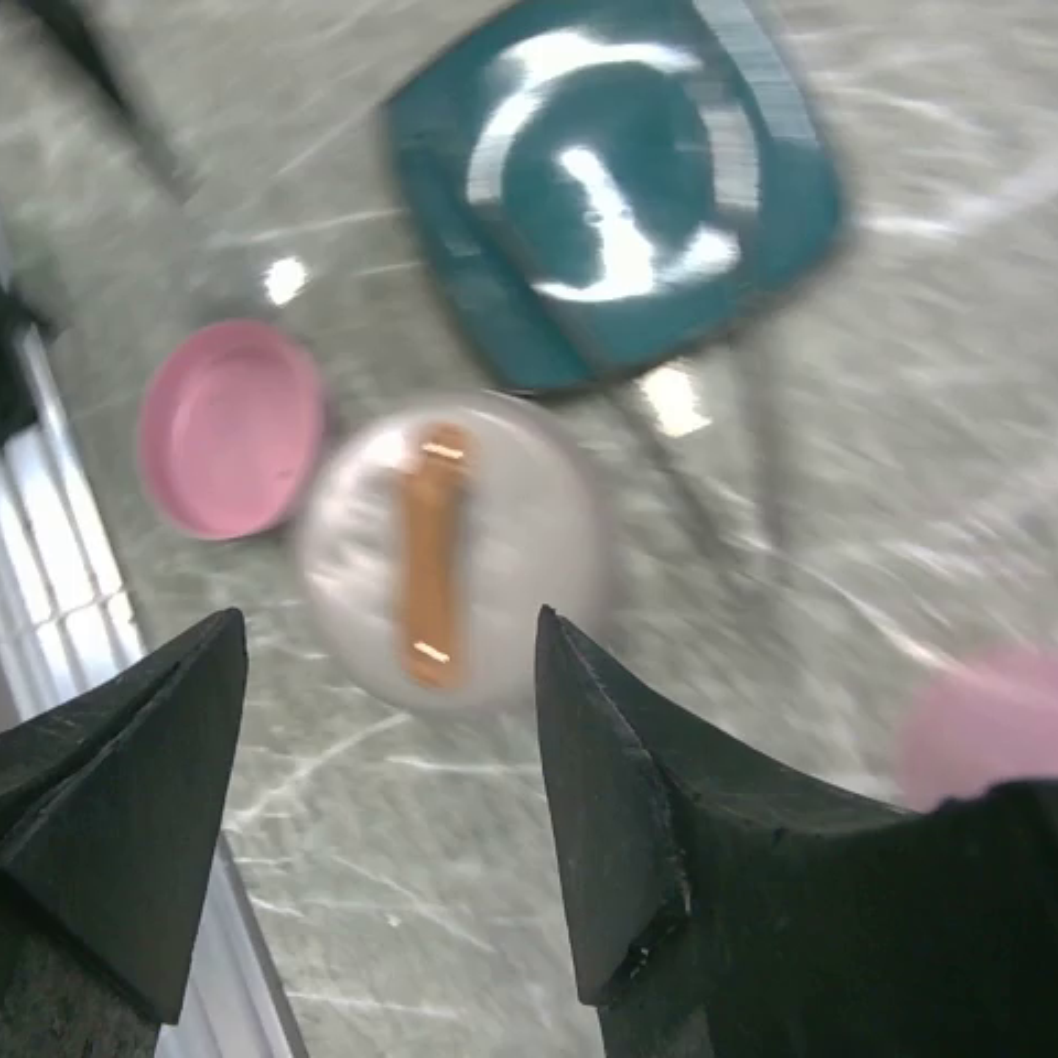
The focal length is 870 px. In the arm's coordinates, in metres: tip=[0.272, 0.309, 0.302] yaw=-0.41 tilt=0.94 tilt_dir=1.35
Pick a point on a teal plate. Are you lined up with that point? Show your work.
Teal plate: at (638, 144)
Where the gripper would land, going straight down: (503, 598)
Gap right in the image ≈ 0.041 m
Gap up in the image ≈ 0.205 m
Image right, in the arm's axes = (cos(yaw), sin(yaw)) = (cos(-0.41), sin(-0.41)) = (0.917, -0.399)
Image up, in the arm's axes = (-sin(yaw), cos(yaw)) = (0.399, 0.917)
Move = gap right × image right + gap up × image up = 0.041 × (0.917, -0.399) + 0.205 × (0.399, 0.917) = (0.119, 0.172) m
New position = tip + move = (0.272, 0.309) + (0.119, 0.172) = (0.391, 0.481) m
Length of the move = √(0.119² + 0.172²) = 0.209 m
Lined up (within 0.02 m)? 0.209 ≥ 0.02, so no
